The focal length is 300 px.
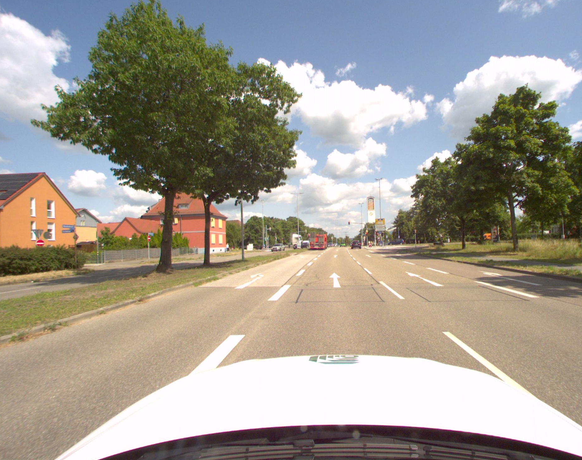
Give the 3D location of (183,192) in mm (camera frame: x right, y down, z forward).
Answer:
(-5540, -1897, 16980)

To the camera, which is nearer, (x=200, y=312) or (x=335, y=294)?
(x=200, y=312)

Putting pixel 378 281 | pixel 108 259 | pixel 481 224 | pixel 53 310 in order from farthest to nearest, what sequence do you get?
pixel 481 224 > pixel 108 259 > pixel 378 281 > pixel 53 310

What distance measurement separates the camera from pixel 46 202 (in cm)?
4334

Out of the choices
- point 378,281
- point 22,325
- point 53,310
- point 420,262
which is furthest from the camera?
point 420,262

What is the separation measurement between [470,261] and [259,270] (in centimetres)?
1339

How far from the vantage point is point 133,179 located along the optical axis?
15142mm

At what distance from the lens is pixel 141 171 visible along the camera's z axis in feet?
48.1

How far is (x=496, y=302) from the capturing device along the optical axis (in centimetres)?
680

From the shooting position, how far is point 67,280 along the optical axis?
18.2 meters

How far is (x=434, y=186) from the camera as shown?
31366mm

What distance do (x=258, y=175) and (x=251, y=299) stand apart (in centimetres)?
1030

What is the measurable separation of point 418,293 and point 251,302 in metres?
4.76

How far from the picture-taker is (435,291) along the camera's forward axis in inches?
344

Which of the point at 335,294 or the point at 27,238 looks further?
the point at 27,238

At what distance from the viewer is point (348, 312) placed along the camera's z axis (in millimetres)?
6442

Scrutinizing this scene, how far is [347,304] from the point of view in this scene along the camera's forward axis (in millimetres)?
7171

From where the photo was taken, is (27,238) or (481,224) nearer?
(27,238)

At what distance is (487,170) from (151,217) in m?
48.0

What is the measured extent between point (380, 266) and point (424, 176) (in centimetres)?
2230

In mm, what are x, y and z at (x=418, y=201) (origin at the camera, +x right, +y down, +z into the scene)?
(18423, -4028, 41637)

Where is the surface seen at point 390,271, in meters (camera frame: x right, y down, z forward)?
(5.25, 2.11, 15.22)

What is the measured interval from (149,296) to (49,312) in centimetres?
223
